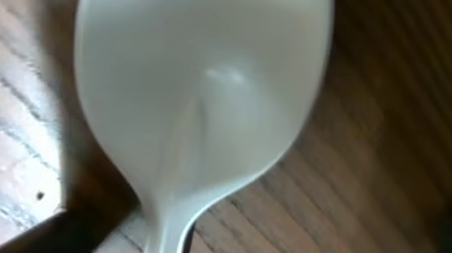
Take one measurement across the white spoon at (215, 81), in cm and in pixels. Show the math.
True size ≈ 4.0 cm
Endpoints: (77, 81), (319, 81)
Apparent size = 319 − 77 = 242 px
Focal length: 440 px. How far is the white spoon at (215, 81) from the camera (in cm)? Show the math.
Depth = focal length × true size ÷ apparent size = 440 × 4.0 ÷ 242 = 7.3 cm
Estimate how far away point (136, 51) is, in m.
0.070
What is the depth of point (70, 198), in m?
0.090
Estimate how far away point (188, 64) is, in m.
0.071
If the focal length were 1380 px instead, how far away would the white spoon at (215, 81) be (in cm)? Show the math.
Depth = focal length × true size ÷ apparent size = 1380 × 4.0 ÷ 242 = 22.8 cm
